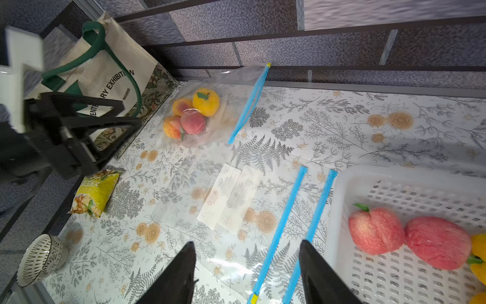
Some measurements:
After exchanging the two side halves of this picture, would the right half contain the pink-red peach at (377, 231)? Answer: no
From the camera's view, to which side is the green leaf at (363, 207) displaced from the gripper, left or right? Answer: right
